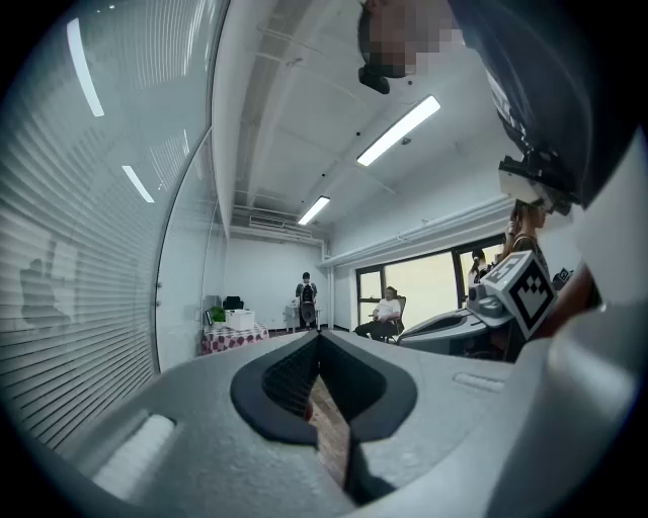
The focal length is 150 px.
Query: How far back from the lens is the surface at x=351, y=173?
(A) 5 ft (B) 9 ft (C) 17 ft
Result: B
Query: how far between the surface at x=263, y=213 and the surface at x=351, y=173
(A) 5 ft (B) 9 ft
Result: B
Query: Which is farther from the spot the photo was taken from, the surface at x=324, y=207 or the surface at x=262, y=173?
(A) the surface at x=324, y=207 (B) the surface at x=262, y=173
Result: A
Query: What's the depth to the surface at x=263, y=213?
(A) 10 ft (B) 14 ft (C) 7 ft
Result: B
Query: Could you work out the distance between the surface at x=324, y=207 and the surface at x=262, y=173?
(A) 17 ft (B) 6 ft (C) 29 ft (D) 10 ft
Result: B
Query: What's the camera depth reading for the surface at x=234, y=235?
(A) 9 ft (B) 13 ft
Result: B
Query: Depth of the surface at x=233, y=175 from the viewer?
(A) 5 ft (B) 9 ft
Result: B
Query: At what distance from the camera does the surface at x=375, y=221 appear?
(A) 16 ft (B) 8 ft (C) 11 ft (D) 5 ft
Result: C
